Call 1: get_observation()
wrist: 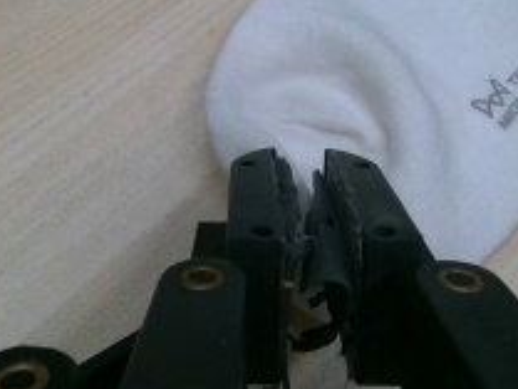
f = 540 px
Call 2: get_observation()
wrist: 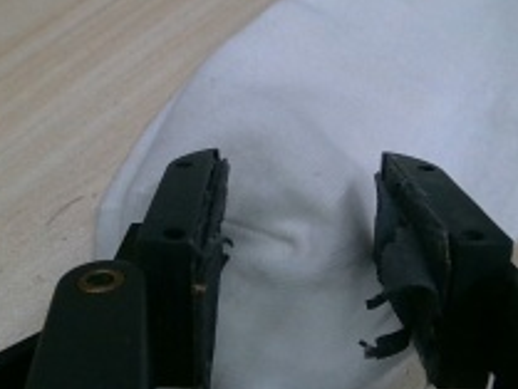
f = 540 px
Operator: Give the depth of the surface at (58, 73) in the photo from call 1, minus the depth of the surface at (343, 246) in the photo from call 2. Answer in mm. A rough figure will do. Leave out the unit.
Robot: 29
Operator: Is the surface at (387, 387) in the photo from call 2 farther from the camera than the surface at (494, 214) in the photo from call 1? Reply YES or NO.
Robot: NO
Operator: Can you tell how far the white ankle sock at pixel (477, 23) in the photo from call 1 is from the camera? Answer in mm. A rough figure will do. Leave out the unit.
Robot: 139
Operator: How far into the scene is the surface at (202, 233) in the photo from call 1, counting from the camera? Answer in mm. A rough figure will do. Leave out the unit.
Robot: 87
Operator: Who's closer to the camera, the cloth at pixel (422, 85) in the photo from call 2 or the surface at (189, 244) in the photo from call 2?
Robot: surface at (189, 244) in the photo from call 2
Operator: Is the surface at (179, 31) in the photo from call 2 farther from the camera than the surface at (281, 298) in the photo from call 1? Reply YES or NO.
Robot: YES
